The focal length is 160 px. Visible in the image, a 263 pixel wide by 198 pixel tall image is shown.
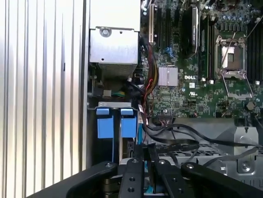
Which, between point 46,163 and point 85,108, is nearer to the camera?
point 85,108

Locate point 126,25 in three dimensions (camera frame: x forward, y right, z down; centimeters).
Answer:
(20.9, -0.6, -9.7)

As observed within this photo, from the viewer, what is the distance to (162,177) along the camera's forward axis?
0.086 m

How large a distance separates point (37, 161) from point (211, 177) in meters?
0.361

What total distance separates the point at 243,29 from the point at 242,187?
0.437 meters

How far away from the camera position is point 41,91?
0.345m

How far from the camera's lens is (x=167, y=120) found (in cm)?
36.2

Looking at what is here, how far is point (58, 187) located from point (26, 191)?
350 millimetres

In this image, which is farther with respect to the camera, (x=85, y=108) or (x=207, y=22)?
(x=207, y=22)

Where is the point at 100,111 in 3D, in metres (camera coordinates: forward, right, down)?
(0.211, -0.039, 0.014)

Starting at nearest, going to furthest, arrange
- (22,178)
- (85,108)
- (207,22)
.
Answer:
(85,108)
(22,178)
(207,22)

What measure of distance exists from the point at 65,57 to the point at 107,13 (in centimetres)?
18.8

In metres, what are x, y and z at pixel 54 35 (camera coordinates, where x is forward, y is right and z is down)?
(0.353, -0.169, -0.143)

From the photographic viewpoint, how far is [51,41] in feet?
1.153

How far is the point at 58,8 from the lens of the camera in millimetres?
356

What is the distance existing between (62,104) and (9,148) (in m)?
0.138

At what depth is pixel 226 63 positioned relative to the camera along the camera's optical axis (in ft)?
1.254

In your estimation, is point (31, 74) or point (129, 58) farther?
point (31, 74)

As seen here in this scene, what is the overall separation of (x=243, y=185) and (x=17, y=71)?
40.7cm

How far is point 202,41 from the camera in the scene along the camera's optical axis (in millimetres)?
361

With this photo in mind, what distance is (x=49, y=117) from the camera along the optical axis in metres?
0.346

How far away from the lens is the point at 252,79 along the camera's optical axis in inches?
15.10

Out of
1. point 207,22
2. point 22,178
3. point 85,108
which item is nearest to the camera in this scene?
point 85,108
